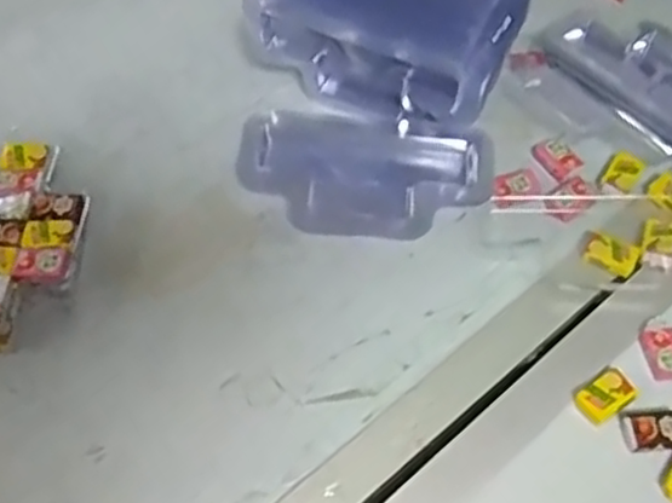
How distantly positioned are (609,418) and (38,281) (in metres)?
0.289

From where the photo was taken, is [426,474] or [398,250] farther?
[398,250]

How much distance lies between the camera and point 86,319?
1.384 ft

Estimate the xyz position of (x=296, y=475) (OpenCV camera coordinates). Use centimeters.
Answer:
(-1.8, 10.3, 37.7)

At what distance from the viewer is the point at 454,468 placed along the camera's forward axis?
377 mm

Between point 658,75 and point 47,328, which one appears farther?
point 658,75

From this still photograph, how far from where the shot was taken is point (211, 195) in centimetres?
45.8

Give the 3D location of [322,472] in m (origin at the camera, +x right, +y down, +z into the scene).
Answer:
(-0.006, 0.101, 0.377)

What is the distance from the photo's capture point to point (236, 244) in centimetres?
44.4

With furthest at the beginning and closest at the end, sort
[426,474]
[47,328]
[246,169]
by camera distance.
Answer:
[246,169] > [47,328] > [426,474]

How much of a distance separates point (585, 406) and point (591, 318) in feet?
0.166

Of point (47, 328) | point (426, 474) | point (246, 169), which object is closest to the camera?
point (426, 474)

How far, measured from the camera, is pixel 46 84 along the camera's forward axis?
1.719ft

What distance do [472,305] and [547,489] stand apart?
9.9 centimetres

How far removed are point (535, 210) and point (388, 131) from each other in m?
0.097

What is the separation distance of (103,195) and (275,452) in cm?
17.6

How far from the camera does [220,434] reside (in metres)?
0.390

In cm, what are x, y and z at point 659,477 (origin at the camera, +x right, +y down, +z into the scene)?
(14.6, 10.2, 37.0)

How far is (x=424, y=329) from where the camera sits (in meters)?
0.420

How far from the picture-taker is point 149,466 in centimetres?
38.3

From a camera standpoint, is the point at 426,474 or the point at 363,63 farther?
the point at 363,63

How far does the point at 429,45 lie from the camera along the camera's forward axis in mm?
477

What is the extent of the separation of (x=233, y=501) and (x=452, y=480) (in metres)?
0.100
